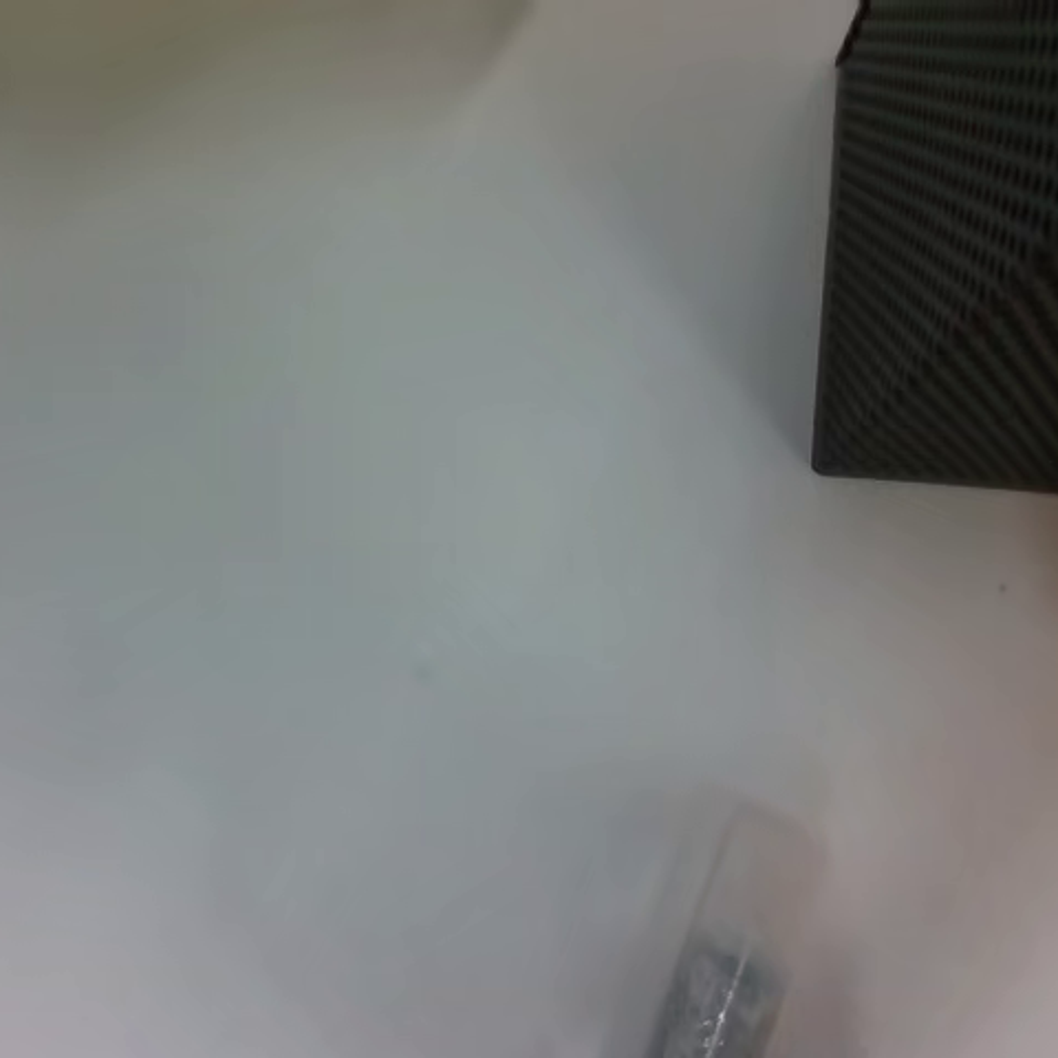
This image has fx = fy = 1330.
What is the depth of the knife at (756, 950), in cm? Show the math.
True span ~ 1.5 cm
Edges: (691, 927), (795, 964)
Span in the image = sqrt((795 - 691)**2 + (964 - 927)**2) = 110 px
Distance = focal length * true span / span in the image = 1330 * 1.5 / 110 = 18.1 cm
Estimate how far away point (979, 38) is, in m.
0.143
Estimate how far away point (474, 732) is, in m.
0.203
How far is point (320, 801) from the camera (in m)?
0.203
